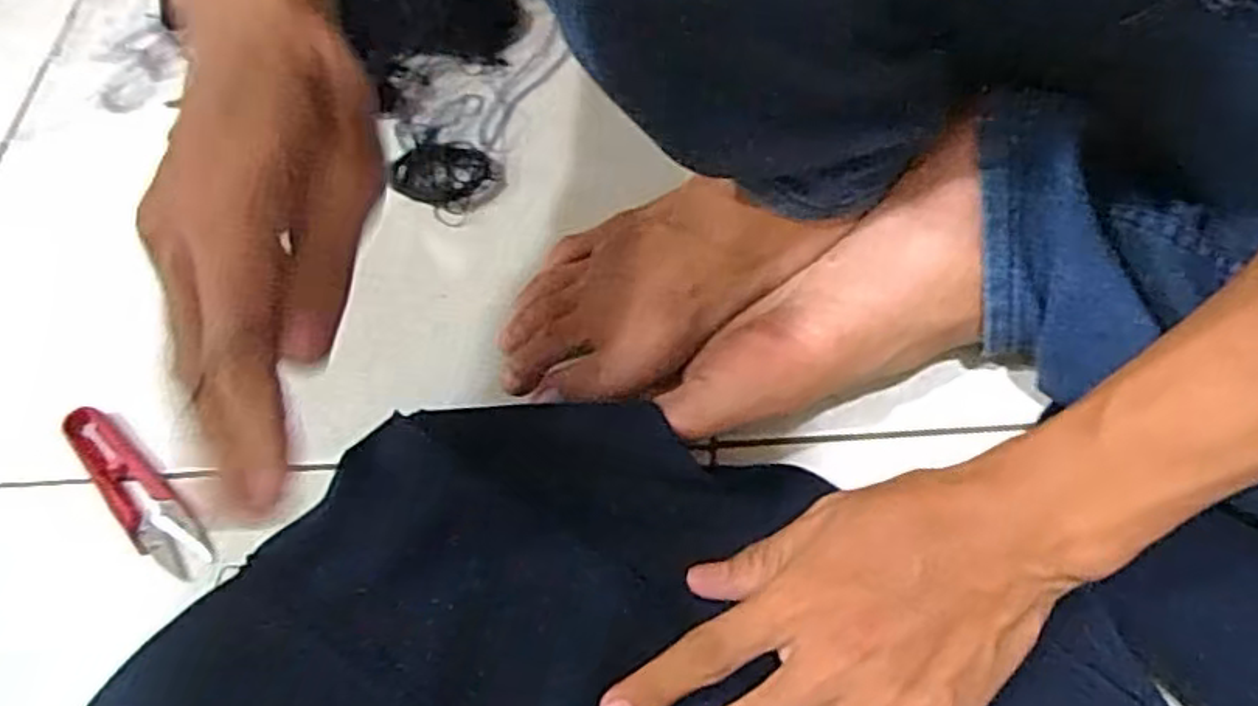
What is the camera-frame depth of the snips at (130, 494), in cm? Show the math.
Opposite edges: (81, 406), (200, 579)
Physical size parallel to the image plane: about 9.2 cm
Size in pixels = sqrt((200 - 81)^2 + (579 - 406)^2) = 210 px
Focal length: about 870 px
Depth = focal length * physical size / size in pixels = 870 * 9.2 / 210 = 38.1 cm
